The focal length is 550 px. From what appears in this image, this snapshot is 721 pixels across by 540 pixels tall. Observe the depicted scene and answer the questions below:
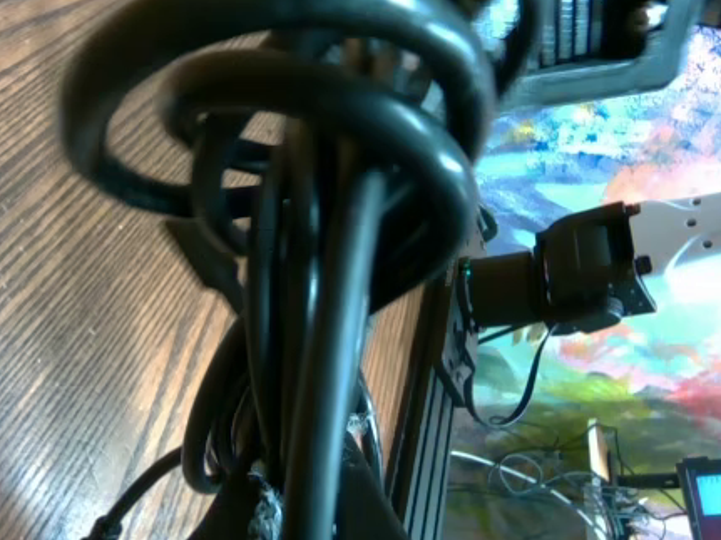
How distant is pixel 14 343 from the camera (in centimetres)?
16.1

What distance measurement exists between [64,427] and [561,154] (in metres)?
1.019

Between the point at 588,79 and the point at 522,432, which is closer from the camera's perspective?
the point at 588,79

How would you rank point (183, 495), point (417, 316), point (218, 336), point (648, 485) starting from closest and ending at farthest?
point (183, 495) → point (218, 336) → point (417, 316) → point (648, 485)

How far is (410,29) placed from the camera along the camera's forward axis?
65mm

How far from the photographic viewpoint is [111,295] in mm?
197

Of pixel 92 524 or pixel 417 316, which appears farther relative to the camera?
pixel 417 316

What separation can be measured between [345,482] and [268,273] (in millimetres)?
31

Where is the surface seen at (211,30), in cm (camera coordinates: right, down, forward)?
(-1.7, -2.7, 6.0)

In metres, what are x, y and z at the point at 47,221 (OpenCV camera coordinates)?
(-0.107, -0.017, 0.177)

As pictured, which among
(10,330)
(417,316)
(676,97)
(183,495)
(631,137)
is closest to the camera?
(10,330)

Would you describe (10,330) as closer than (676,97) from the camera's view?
Yes

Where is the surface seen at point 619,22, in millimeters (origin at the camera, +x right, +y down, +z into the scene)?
(63, -60, 136)

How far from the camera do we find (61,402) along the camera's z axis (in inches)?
6.79

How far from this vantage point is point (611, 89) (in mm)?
143

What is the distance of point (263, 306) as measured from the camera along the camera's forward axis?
0.081 metres

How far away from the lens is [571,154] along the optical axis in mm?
1034

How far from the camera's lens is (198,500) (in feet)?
0.721

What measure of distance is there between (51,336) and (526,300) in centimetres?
35.5

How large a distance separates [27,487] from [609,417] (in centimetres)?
168.1

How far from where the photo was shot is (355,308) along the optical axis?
6.7cm

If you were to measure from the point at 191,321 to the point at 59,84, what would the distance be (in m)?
0.107

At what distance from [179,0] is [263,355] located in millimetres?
49
